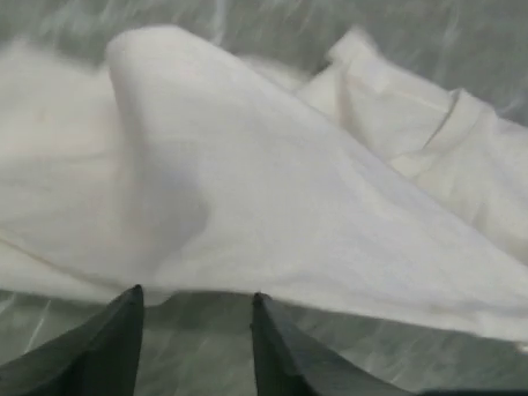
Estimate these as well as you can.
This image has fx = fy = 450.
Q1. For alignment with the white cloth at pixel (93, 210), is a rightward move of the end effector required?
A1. No.

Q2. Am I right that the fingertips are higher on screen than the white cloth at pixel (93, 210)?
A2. No.

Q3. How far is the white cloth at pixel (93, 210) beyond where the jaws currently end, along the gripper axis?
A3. 0.121m.

